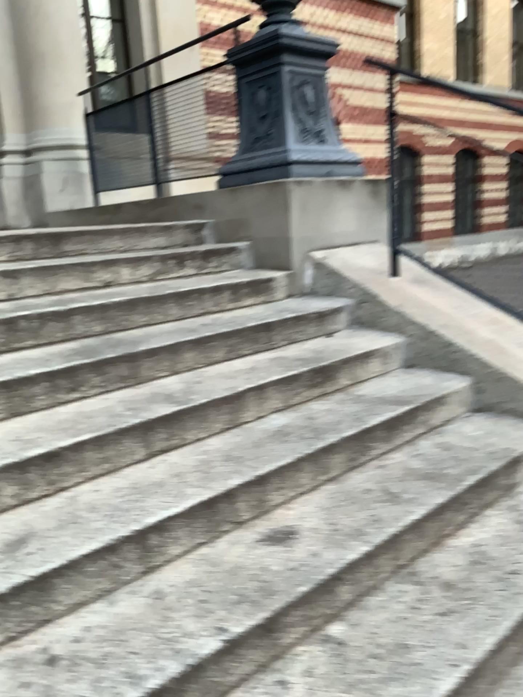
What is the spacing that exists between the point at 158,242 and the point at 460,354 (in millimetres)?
1598

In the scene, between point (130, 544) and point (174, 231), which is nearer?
point (130, 544)

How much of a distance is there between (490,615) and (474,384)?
116 centimetres

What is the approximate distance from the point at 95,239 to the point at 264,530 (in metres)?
1.84

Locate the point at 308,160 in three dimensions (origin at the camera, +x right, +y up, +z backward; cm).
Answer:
(26, 99, -320)

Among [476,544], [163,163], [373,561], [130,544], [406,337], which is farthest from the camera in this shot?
[163,163]

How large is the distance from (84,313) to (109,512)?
1.05 meters

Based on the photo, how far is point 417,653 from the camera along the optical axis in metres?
1.35

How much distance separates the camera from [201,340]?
2.44 metres

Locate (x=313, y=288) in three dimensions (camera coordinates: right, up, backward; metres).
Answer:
(0.27, 0.27, -2.99)

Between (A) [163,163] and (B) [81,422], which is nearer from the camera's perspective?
(B) [81,422]

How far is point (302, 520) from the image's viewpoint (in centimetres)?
168

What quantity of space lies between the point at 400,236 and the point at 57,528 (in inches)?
85.1

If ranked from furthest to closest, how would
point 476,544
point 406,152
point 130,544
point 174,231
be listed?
point 174,231 → point 406,152 → point 476,544 → point 130,544

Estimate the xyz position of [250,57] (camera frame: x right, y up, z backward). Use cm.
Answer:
(-6, 169, -347)

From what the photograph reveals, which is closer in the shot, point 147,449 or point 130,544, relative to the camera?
point 130,544

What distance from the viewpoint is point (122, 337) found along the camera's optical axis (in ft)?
7.18

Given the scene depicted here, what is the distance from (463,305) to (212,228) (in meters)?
1.43

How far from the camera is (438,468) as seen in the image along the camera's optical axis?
6.52ft

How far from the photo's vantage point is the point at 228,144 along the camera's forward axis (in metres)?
3.82

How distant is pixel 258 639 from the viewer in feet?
4.31

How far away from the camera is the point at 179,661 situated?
119 cm

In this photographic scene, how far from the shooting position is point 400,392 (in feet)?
7.53
